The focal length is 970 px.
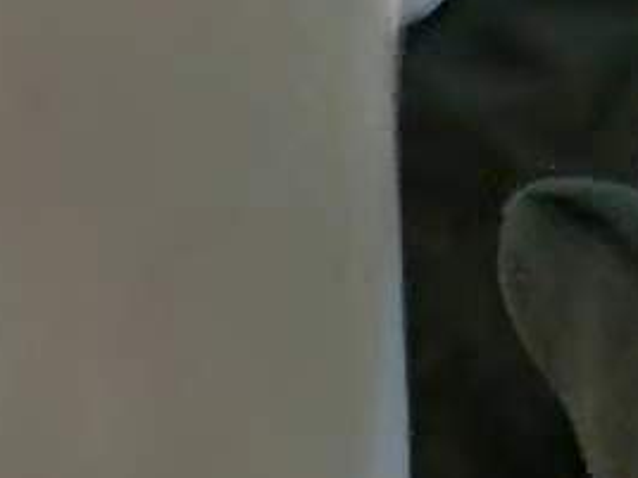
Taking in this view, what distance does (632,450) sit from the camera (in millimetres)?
77

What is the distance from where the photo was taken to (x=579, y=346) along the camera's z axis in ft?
0.277

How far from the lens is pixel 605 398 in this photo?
81 mm

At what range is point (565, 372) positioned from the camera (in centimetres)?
8.8

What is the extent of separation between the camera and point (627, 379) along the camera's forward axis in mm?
77

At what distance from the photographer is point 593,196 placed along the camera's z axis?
0.292 ft
